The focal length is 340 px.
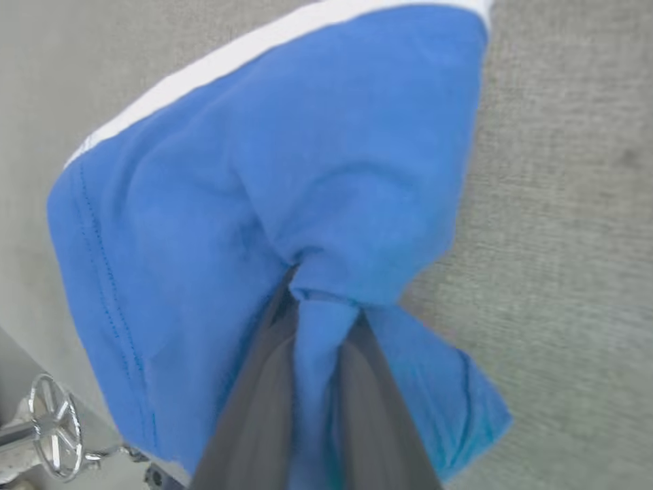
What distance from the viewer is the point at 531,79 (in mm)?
109

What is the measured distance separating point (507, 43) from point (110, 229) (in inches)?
6.27

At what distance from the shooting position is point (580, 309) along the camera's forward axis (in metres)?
0.10

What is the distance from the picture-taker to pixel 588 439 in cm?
10.5

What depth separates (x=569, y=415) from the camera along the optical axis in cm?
10.7

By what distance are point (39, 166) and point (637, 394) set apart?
0.37 meters

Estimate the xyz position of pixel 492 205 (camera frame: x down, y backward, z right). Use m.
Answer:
(-0.013, -0.114, 0.054)

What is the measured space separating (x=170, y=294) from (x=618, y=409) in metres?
0.14

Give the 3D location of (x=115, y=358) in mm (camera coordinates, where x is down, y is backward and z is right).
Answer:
(48, -136, -89)

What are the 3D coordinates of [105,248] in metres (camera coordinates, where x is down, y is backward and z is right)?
(0.002, -0.132, -0.092)

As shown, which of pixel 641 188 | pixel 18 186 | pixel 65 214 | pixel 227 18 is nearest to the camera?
pixel 641 188

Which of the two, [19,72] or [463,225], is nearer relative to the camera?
[463,225]

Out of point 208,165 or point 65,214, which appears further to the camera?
point 65,214

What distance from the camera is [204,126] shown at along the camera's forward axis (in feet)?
0.38

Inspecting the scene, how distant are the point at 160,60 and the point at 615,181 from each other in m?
0.22

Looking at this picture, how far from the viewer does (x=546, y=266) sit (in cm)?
10.8

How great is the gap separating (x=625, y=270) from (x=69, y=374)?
13.22 inches

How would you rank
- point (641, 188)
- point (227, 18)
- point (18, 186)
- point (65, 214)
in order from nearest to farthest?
point (641, 188) → point (65, 214) → point (227, 18) → point (18, 186)

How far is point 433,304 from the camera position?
0.402 ft

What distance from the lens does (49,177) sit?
242mm

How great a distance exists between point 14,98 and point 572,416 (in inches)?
17.36

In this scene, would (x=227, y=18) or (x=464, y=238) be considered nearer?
(x=464, y=238)

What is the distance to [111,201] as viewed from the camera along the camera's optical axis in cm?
12.9
